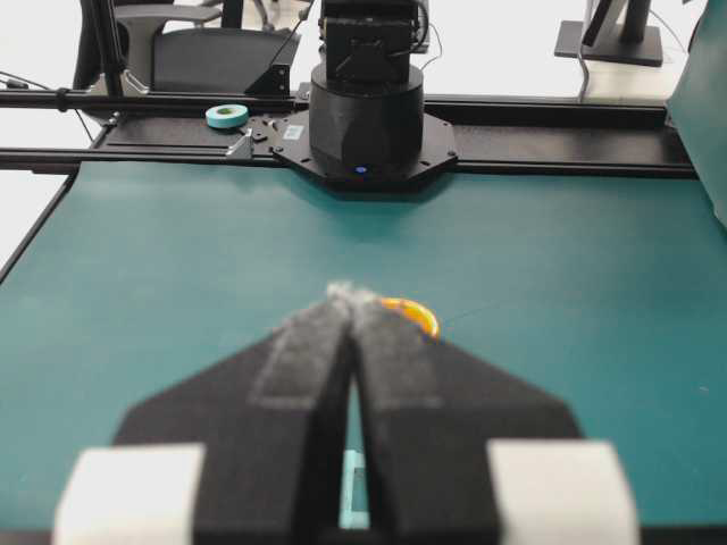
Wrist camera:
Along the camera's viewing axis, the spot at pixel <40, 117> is 605 mm out.
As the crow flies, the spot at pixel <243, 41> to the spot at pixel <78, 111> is 533 mm.
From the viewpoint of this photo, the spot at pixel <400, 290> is 416 mm away.
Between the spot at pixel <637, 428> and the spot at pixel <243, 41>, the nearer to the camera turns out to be the spot at pixel <637, 428>.
